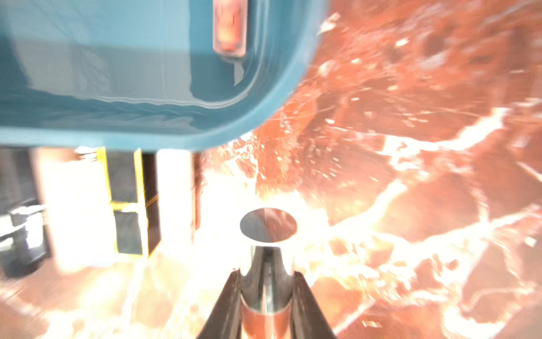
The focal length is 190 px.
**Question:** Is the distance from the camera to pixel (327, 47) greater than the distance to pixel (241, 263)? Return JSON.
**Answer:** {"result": true}

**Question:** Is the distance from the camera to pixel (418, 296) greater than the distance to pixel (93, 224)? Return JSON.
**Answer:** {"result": true}

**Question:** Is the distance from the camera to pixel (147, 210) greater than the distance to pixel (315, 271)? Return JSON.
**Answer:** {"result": false}

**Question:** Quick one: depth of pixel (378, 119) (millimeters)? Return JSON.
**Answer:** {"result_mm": 135}

